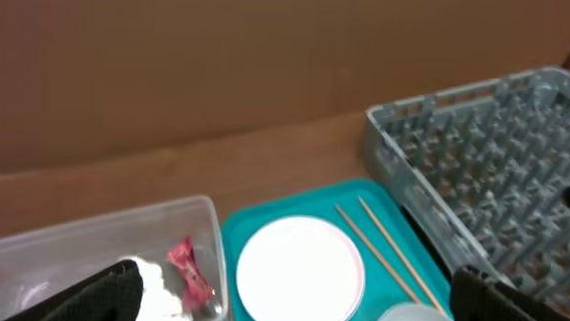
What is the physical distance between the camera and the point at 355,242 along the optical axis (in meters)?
0.520

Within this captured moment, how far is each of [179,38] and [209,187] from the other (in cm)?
26.8

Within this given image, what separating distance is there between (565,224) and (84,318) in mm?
668

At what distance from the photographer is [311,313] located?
1.447 ft

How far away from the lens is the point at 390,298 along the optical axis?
45.5cm

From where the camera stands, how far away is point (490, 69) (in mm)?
787

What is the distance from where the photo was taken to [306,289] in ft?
1.523

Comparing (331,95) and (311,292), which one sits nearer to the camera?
(311,292)

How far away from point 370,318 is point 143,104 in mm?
534

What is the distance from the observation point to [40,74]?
0.538 m

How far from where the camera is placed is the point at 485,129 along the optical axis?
658 mm

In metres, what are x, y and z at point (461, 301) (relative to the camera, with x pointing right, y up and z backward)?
(0.049, -0.039, -0.087)

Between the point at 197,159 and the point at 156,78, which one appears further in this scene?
the point at 197,159

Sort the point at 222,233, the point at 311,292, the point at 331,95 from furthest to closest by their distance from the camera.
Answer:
the point at 331,95 > the point at 222,233 > the point at 311,292

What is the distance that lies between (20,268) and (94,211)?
139mm

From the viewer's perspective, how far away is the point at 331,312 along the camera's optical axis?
43.9cm

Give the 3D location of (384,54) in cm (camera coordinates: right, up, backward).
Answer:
(21.1, 22.4, -67.7)
